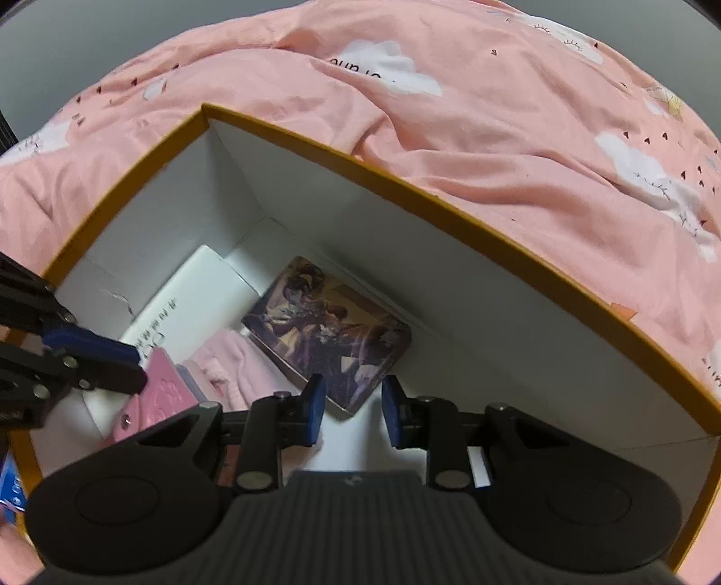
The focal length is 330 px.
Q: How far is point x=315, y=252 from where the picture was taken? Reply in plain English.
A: Estimated at 23.4 cm.
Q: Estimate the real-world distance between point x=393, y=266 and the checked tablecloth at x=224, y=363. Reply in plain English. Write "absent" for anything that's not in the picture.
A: absent
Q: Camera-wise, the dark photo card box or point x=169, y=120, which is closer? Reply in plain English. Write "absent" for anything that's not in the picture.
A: The dark photo card box is the nearer one.
